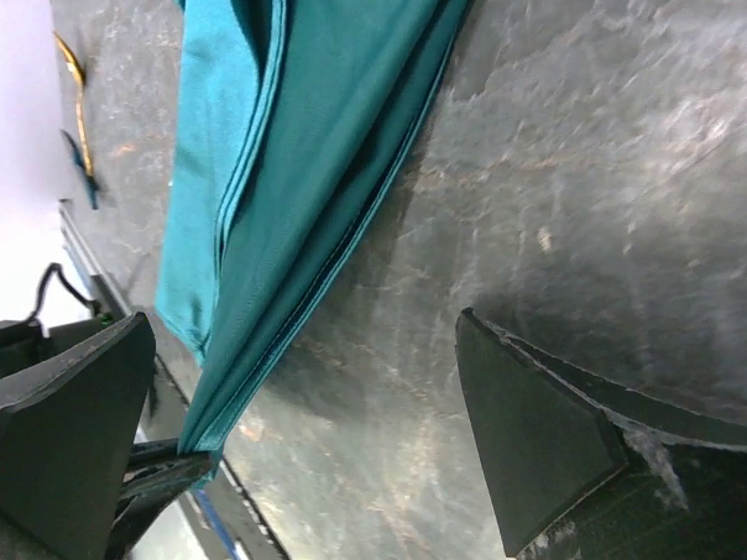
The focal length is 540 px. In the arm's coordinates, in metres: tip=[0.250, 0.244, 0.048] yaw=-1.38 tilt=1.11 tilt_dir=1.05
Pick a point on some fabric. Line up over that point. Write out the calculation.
Fabric: at (375, 16)
Spot straight below the gripper: (413, 298)
Error right in the image ~ -0.014 m
Error up in the image ~ 0.084 m
Image right, in the arm's axes = (cos(yaw), sin(yaw)) = (cos(-1.38), sin(-1.38)) = (0.190, -0.982)
Image up, in the arm's axes = (-sin(yaw), cos(yaw)) = (0.982, 0.190)
Move = error right * image right + error up * image up = -0.014 * (0.190, -0.982) + 0.084 * (0.982, 0.190) = (0.080, 0.030) m
Goal = tip + move = (0.250, 0.244) + (0.080, 0.030) = (0.330, 0.274) m
Distance to move = sqrt(0.080**2 + 0.030**2) = 0.085 m
Lined up already (within 0.02 m)? 0.085 >= 0.02, so no
